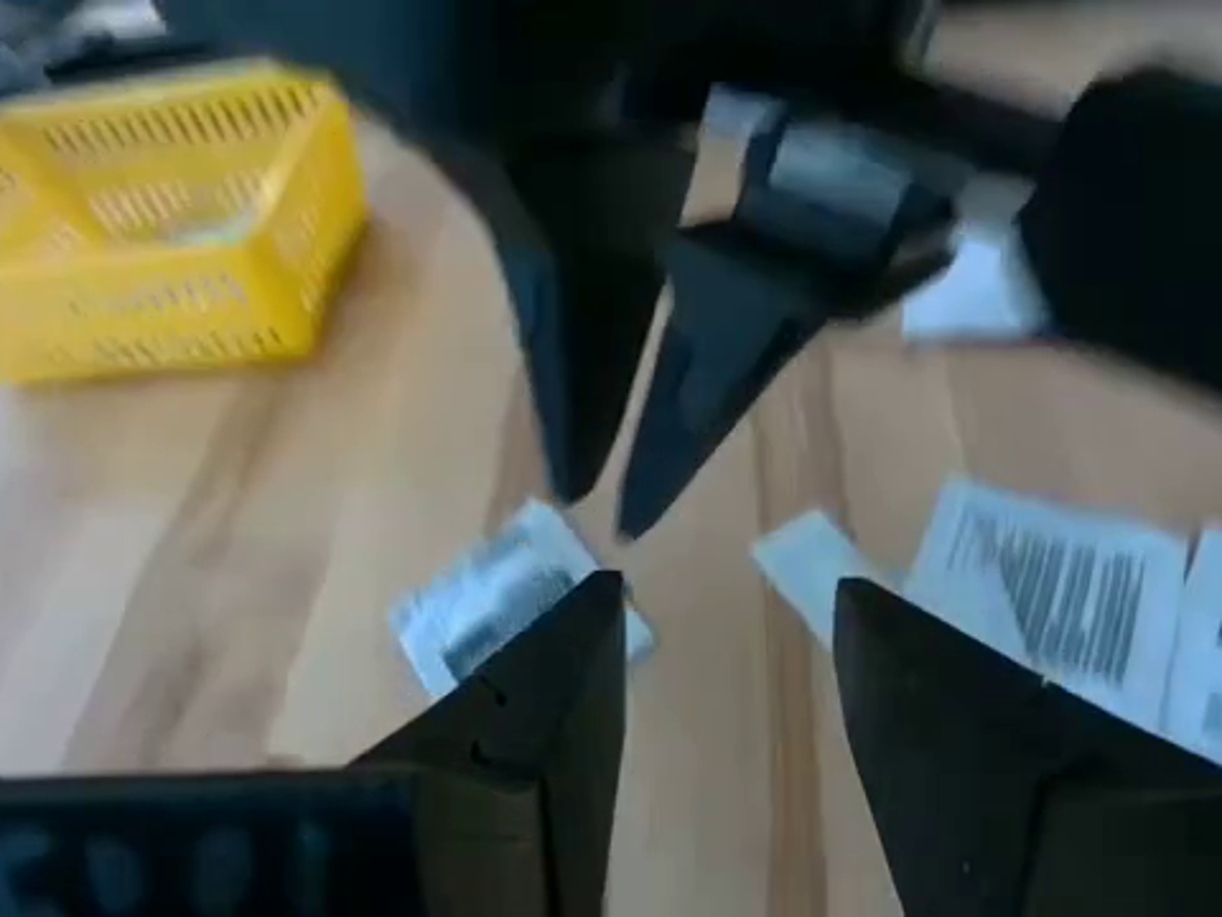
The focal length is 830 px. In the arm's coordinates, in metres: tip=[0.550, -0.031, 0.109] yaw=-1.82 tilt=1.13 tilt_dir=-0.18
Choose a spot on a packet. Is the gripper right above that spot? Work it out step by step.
Packet: at (507, 592)
Spot straight below the gripper: (770, 837)
Error right in the image ≈ -0.061 m
Error up in the image ≈ 0.062 m
Image right, in the arm's axes = (cos(yaw), sin(yaw)) = (cos(-1.82), sin(-1.82)) = (-0.247, -0.969)
Image up, in the arm's axes = (-sin(yaw), cos(yaw)) = (0.969, -0.247)
Move = error right × image right + error up × image up = -0.061 × (-0.247, -0.969) + 0.062 × (0.969, -0.247) = (0.075, 0.044) m
Target = tip + move = (0.550, -0.031) + (0.075, 0.044) = (0.625, 0.013) m
Length of the move = √(0.075² + 0.044²) = 0.087 m
Lined up (within 0.02 m)? 0.087 ≥ 0.02, so no
